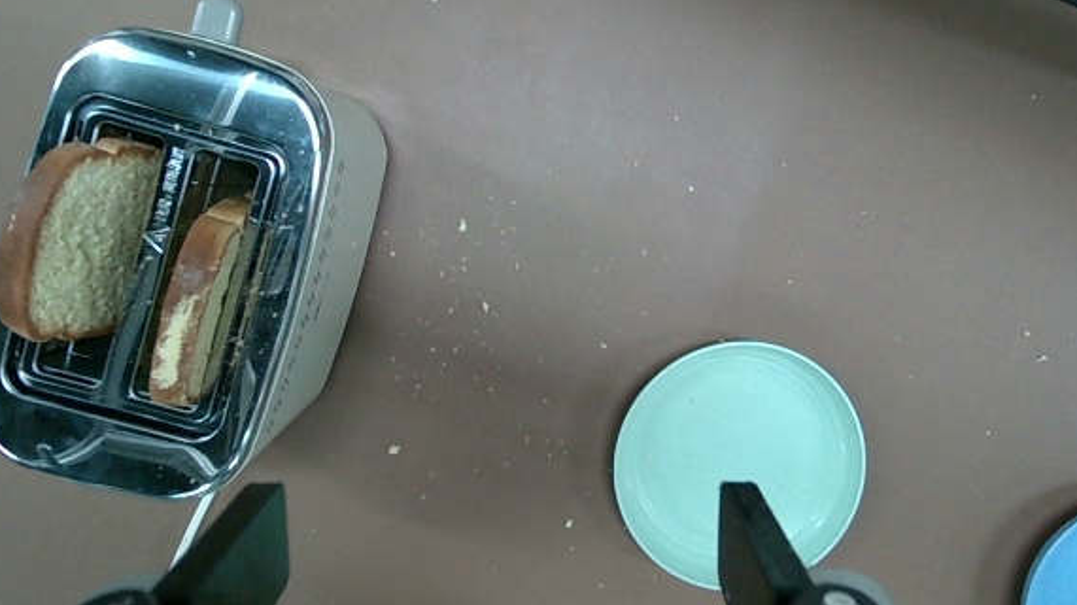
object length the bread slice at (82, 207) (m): 0.103
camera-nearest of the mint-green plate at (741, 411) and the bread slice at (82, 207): bread slice
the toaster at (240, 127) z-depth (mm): 384
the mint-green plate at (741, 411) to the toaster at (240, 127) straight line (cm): 42.5
